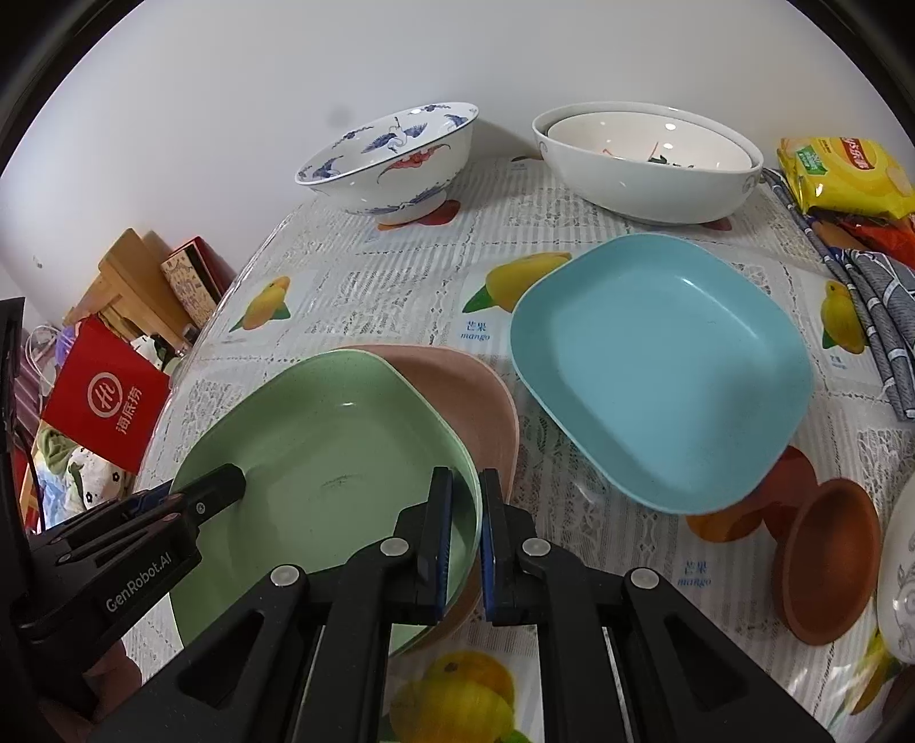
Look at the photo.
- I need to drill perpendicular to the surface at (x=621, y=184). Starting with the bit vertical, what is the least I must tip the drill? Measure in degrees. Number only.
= 71
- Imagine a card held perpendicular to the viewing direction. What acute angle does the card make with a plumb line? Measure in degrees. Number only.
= 53
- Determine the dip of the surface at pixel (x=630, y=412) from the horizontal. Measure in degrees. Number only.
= 1
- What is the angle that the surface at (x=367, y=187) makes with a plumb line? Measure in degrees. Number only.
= 22
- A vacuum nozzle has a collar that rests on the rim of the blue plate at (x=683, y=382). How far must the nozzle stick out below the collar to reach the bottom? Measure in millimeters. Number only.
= 23
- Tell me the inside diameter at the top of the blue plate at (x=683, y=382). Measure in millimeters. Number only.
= 142
